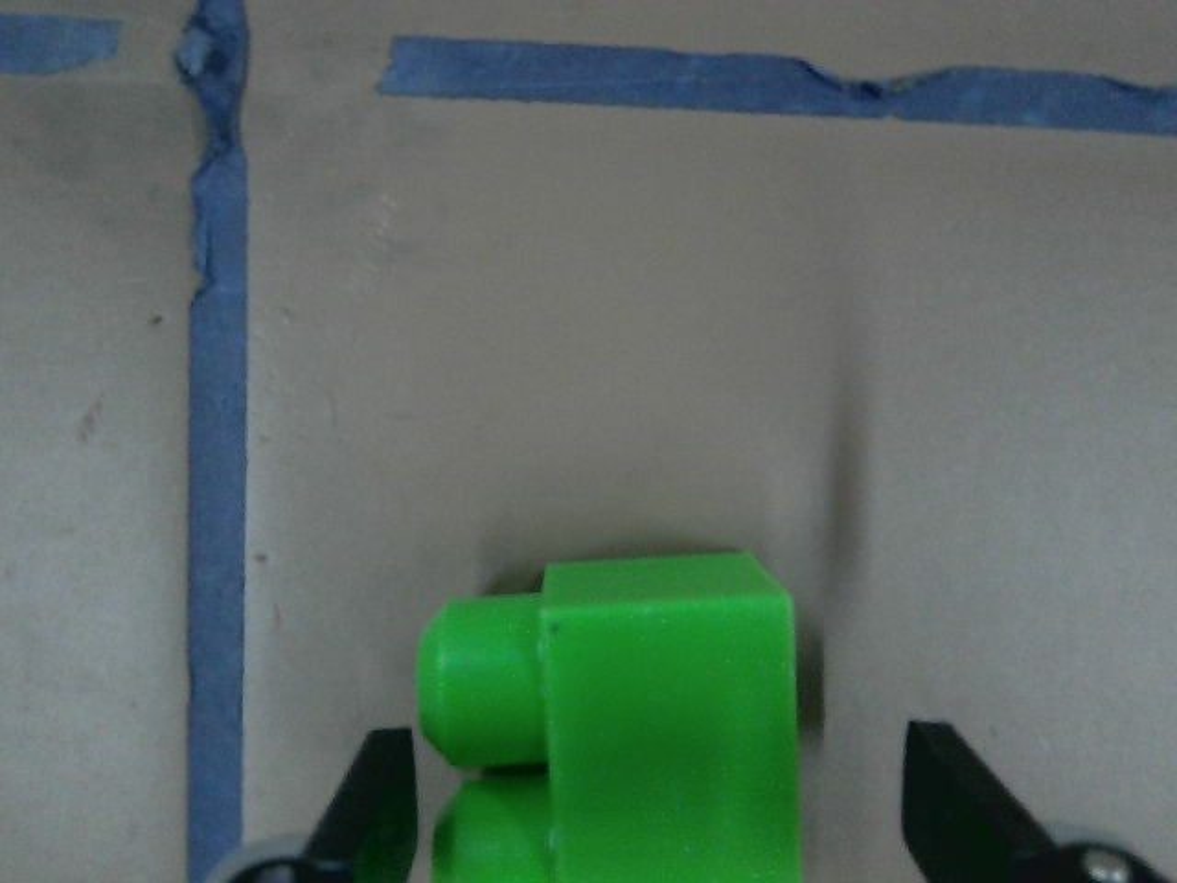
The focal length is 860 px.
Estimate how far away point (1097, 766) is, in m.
0.165
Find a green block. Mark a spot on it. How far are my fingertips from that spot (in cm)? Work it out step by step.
Where the fingertips would meet: pixel (655, 749), depth ≈ 16.0 cm
Green block: pixel (644, 679), depth ≈ 12.6 cm
Ahead = object depth - fingertip depth = 12.6 - 16.0 = -3.4 cm
Right of the fingertips ≈ -0.4 cm
Down from the fingertips ≈ -2.3 cm
Total distance = sqrt(ahead^2 + right^2 + down^2) = sqrt((-3.4)^2 + (-0.4)^2 + (-2.3)^2) = 4.1 cm
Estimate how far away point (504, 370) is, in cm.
15.5
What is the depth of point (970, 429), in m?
0.158
